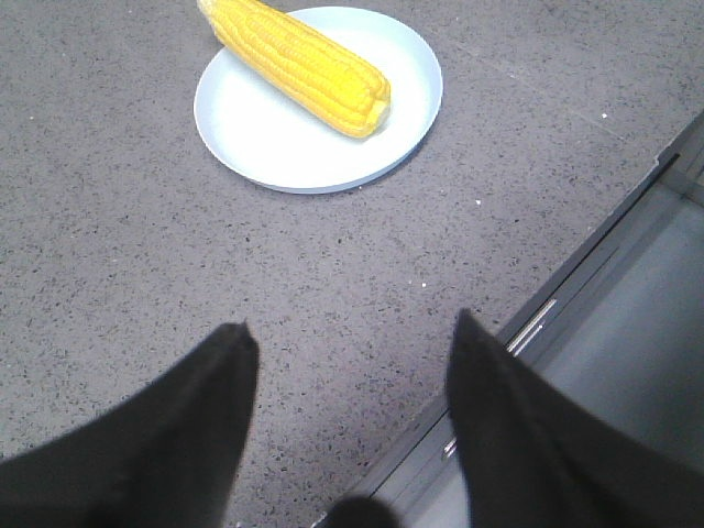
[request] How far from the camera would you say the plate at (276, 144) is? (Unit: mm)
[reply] approximately 395 millimetres
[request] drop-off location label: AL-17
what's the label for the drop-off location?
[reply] the drop-off location label is AL-17.
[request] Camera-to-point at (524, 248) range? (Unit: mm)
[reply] approximately 337 millimetres
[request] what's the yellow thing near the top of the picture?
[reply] a corn cob
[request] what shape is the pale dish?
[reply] it's round.
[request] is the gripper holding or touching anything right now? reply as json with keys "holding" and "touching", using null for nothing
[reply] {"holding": null, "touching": null}
